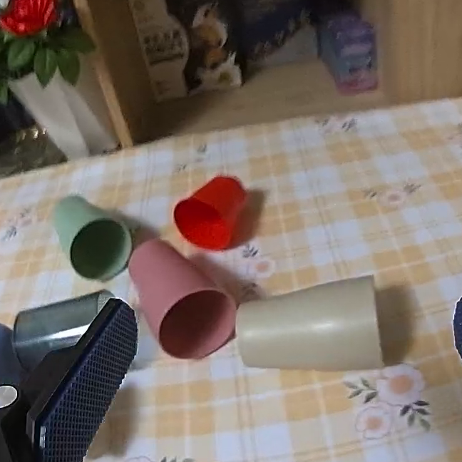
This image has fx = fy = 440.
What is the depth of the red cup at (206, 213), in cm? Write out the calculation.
Real size ≈ 7.7 cm
Edge pixels: (196, 246), (219, 177)
Size in the image = √((219 - 196)² + (246 - 177)²) = 73 px
Depth = focal length · real size / size in the image = 440 · 7.7 / 73 = 46.4 cm
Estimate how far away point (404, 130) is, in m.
0.59
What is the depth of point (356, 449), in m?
0.27
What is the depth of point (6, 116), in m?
0.79
